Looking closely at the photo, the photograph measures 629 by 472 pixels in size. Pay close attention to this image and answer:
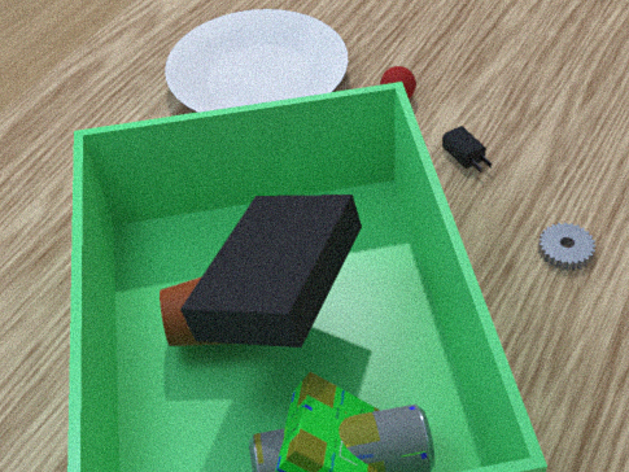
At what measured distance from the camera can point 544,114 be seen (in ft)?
3.15

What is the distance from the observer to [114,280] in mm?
830

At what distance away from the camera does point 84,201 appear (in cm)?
74.9

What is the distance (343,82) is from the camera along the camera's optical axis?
1017 millimetres

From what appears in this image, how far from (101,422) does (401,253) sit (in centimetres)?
31.9

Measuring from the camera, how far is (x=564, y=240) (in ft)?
2.71

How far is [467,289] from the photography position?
65.5 cm

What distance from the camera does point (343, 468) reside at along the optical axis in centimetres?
62.4

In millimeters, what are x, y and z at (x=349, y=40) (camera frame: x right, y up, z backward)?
(42, 235, -1071)

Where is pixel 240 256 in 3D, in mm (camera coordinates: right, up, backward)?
(-58, -16, -696)

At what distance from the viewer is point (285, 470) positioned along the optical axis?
62.3 cm

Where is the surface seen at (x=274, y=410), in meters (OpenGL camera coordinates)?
(-0.033, -0.143, -0.726)

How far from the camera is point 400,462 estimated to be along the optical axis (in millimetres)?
643

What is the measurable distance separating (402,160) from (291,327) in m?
0.27
